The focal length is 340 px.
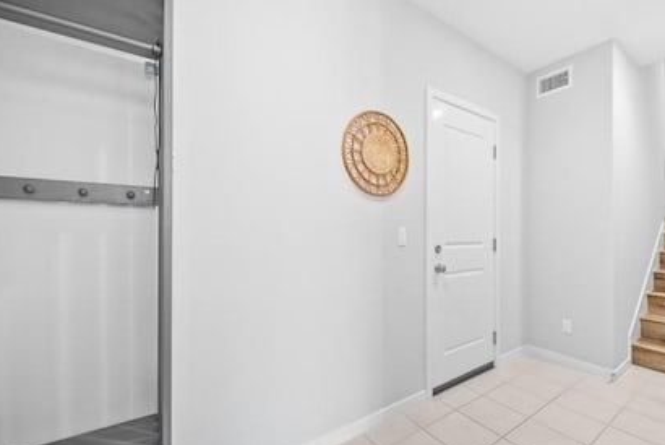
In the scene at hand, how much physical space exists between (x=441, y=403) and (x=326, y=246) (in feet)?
4.63

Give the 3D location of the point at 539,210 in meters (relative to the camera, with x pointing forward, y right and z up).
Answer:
(3.12, 1.98, 0.10)

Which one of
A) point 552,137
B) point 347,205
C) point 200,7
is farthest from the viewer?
point 552,137

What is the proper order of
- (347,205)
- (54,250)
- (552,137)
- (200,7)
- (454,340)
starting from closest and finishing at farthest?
1. (54,250)
2. (200,7)
3. (347,205)
4. (454,340)
5. (552,137)

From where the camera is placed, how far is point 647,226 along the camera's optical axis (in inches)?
127

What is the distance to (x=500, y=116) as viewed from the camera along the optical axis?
9.68 ft

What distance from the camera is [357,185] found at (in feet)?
6.51

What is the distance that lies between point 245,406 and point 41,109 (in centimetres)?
141

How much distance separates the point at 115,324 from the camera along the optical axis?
4.45 ft

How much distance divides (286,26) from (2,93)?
3.81 feet

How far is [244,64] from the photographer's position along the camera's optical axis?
1.63 metres

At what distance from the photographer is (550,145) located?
3.04m

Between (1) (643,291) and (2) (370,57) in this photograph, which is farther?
(1) (643,291)

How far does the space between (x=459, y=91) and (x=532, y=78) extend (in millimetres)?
1172

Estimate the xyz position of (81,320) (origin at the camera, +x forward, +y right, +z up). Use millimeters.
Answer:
(1299, -892, -359)

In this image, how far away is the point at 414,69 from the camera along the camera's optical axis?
231 centimetres

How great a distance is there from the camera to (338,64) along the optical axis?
76.7 inches

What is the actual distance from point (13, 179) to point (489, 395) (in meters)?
2.83

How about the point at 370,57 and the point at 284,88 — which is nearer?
the point at 284,88

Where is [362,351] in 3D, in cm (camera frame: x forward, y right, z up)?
(201, 19, -77)

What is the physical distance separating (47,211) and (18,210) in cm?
7

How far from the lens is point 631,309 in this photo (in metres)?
2.88
